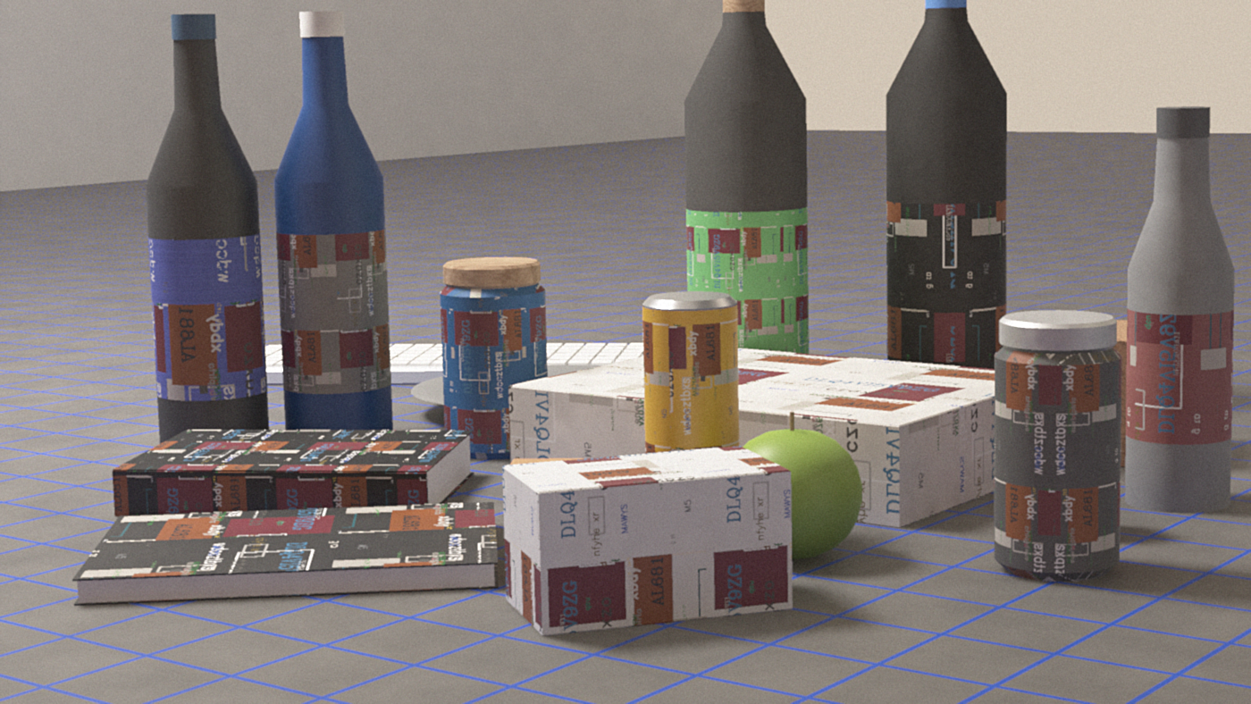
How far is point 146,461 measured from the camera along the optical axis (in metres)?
1.289

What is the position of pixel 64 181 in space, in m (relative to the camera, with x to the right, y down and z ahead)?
(-1.207, -0.367, 4.547)

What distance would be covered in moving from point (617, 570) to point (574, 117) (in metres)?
4.964

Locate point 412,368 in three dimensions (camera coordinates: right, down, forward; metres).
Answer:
(-0.176, 0.014, 1.740)

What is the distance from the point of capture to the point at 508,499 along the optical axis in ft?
3.397

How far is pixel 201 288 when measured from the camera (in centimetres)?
143.0

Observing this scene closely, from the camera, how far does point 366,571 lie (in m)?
1.075

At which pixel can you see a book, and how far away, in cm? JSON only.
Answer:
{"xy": [291, 471], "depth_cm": 125.1}

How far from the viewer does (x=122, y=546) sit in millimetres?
1132

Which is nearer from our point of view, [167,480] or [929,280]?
[167,480]

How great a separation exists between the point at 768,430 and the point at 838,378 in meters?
0.131

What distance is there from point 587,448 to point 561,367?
38.2 centimetres

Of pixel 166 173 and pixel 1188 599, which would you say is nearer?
pixel 1188 599

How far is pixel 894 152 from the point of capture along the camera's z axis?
1.540m

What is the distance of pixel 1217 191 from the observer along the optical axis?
3646 millimetres

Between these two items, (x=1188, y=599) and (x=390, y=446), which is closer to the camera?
(x=1188, y=599)

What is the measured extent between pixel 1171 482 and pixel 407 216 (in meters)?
2.406

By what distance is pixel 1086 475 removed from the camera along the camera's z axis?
105.5 centimetres
